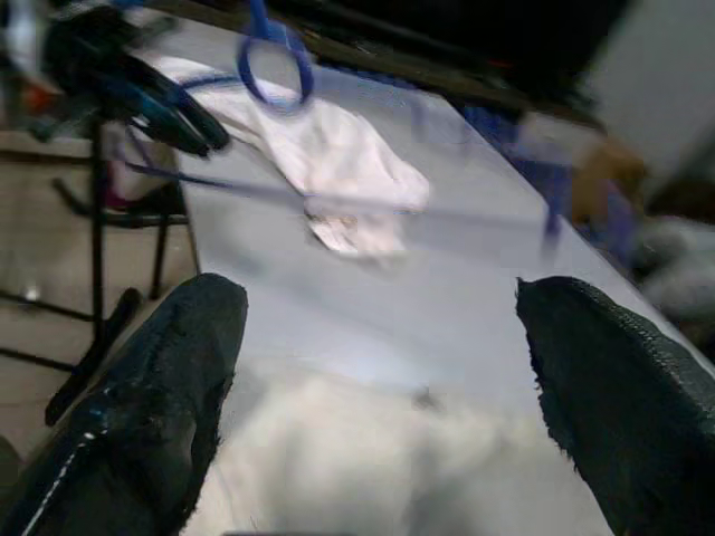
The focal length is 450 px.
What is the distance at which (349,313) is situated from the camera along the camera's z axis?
0.482 meters

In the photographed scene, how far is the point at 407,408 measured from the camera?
1.117 ft

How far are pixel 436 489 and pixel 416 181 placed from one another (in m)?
0.551

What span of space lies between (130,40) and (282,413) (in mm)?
282

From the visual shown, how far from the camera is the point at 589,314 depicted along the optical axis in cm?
7.7

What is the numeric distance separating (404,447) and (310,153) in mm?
464

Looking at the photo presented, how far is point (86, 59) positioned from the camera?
30.0 cm

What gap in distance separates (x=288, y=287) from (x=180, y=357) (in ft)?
1.355

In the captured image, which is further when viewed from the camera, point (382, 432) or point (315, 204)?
point (315, 204)

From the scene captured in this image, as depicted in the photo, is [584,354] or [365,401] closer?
[584,354]

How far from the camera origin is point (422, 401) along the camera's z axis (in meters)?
0.431

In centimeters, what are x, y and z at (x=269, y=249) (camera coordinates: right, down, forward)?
(-9.4, -2.1, 51.4)

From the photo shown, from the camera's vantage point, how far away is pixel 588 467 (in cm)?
7.6

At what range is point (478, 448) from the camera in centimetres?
31.2

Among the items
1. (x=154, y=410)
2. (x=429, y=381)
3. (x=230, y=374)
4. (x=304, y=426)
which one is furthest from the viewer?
(x=429, y=381)

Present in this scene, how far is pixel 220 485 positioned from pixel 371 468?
0.313 feet

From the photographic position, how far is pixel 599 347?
0.242ft

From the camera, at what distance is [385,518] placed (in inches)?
10.67

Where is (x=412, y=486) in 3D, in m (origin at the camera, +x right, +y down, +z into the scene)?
(0.040, 0.141, 0.290)

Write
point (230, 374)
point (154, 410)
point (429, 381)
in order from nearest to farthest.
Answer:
1. point (154, 410)
2. point (230, 374)
3. point (429, 381)

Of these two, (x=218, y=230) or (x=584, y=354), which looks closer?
(x=584, y=354)

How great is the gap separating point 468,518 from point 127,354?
9.51 inches

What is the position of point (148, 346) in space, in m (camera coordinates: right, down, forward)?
(-0.029, 0.011, 0.065)
